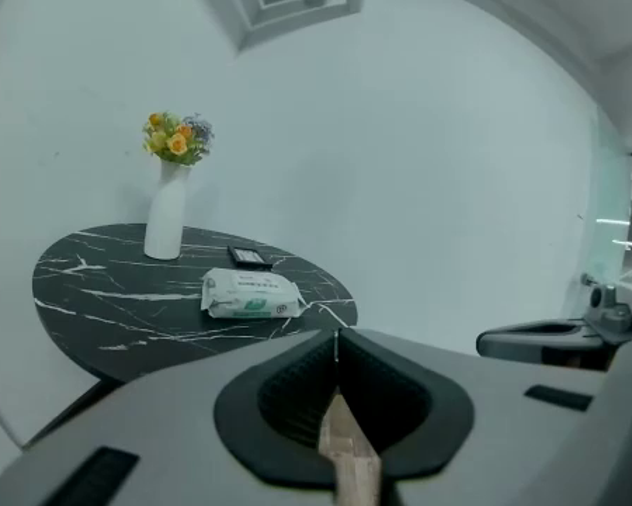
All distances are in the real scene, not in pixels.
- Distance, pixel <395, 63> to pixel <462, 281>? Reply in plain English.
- The 3D distance between pixel <395, 63> and pixel <462, 281> comes to 1.112 m.
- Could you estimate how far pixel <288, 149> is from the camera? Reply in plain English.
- The distance from the camera to pixel <288, 149> comes out to 0.861 m.
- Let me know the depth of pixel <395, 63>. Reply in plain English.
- Judging by eye, pixel <395, 63> is 0.738 m from the camera.
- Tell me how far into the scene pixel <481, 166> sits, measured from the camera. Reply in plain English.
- The estimated depth of pixel <481, 166> from the camera is 0.769 m.
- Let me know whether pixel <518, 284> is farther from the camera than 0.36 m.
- yep
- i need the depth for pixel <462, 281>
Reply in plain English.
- The range from the camera to pixel <462, 281> is 0.873 m.
